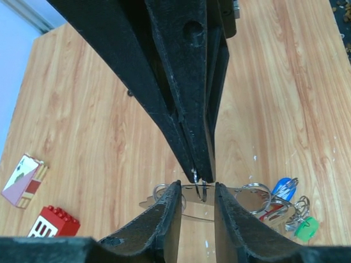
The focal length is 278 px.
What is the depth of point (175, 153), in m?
0.135
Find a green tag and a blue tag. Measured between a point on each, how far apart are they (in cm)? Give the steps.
Green tag: at (306, 229), depth: about 30.0 cm
Blue tag: at (285, 187), depth: about 32.6 cm
Difference in the image plane: about 4.6 cm
Depth difference = 32.6 - 30.0 = 2.6 cm
Total distance = sqrt(difference in the image plane^2 + depth difference^2) = sqrt(4.6^2 + 2.6^2) = 5.3 cm
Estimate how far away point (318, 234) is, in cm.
29.7
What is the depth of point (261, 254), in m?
0.061
